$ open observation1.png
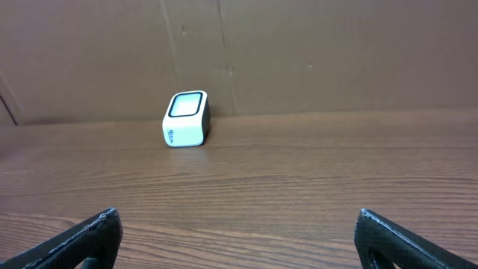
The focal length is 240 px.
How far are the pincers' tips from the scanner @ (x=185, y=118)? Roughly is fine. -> It's 18 inches.
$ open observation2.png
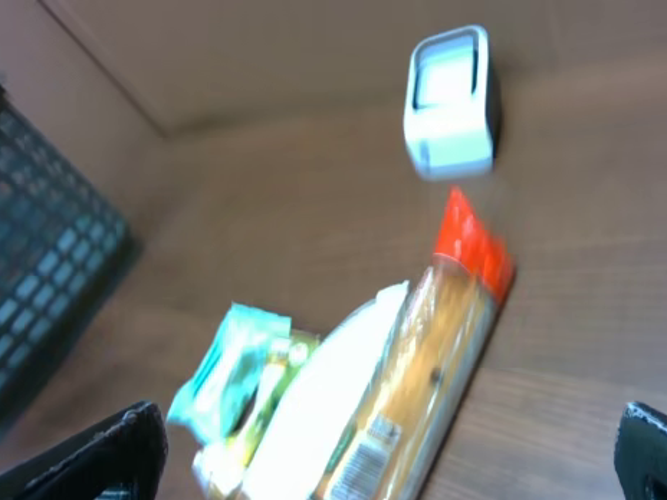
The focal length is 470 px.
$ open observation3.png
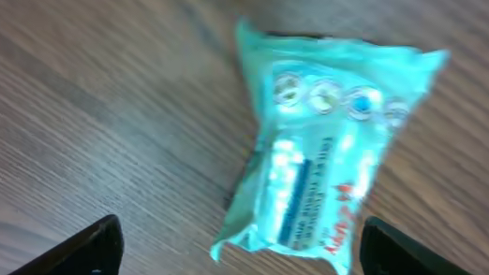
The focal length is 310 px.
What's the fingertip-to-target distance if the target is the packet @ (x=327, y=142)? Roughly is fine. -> I'd put it at 3 inches.
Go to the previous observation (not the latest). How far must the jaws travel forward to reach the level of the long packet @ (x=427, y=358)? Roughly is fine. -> Around 7 inches forward.
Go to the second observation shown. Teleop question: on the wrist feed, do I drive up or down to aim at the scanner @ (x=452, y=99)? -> Up, in its own frame.
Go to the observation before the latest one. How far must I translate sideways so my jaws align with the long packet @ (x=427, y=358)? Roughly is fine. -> Close to 1 inch right.
